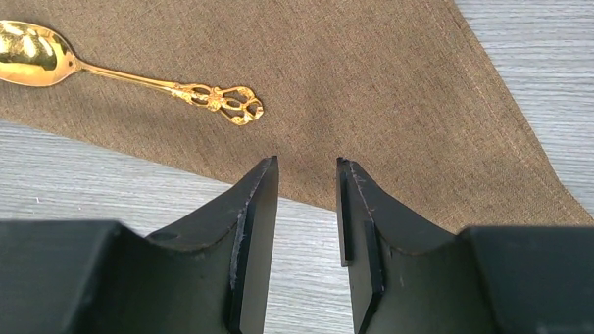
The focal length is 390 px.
- the gold spoon seen at column 37, row 57 offset from gripper (L/R): Left 18.5 centimeters
- fingertips to the gold spoon seen at column 37, row 57 along approach axis: 11.6 centimeters
